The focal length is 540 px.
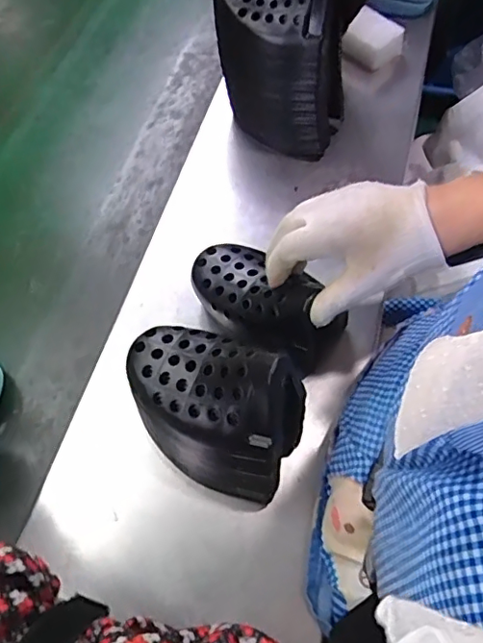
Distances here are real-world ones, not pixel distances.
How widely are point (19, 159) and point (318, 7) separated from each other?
38.3 cm

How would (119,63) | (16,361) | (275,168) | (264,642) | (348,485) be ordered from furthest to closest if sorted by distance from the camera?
(119,63) → (275,168) → (16,361) → (348,485) → (264,642)

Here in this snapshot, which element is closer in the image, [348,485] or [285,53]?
[348,485]

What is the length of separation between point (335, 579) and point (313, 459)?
0.314ft

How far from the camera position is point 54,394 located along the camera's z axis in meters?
0.495

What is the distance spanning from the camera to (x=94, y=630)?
0.246 metres

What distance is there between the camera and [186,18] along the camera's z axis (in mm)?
822

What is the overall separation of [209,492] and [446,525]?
248 millimetres

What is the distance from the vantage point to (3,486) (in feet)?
1.485

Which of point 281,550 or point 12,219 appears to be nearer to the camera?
point 281,550

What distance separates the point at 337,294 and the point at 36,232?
0.370 meters

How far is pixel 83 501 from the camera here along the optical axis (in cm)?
43.0

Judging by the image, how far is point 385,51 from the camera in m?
0.668

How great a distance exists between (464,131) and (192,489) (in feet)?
2.043

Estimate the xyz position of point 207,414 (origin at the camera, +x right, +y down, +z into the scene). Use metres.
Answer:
(-0.023, 0.063, 0.370)

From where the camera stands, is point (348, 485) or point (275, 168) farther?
point (275, 168)

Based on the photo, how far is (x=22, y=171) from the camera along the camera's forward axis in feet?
2.090

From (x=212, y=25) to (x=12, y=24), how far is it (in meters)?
0.305

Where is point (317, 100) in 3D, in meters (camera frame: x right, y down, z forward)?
(0.078, -0.226, 0.548)

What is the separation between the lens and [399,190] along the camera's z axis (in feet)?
1.224

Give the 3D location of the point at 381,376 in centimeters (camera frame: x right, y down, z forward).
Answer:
(11.0, 4.3, 42.8)

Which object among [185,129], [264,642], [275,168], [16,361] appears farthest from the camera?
[185,129]

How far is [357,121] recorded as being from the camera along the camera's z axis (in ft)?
2.059
